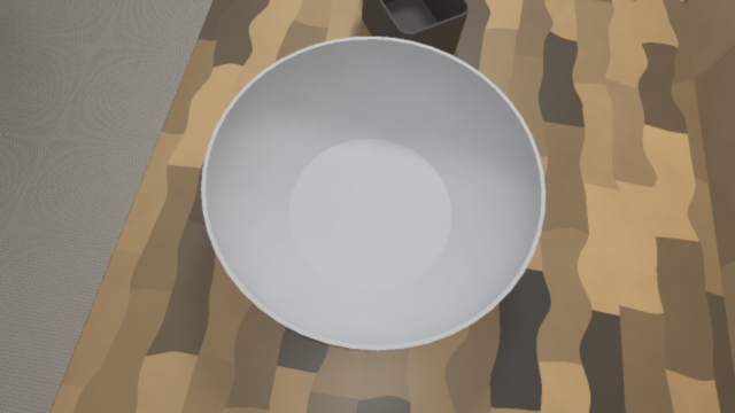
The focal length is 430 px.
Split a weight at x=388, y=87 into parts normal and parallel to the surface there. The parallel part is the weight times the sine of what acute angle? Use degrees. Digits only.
57
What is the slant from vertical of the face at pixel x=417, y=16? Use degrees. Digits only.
90
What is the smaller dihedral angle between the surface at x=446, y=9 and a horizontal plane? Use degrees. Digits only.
90
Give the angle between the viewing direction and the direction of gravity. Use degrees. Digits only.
21
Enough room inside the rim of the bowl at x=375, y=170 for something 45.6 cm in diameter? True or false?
false
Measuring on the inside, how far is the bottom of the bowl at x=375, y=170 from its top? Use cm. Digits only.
8.1
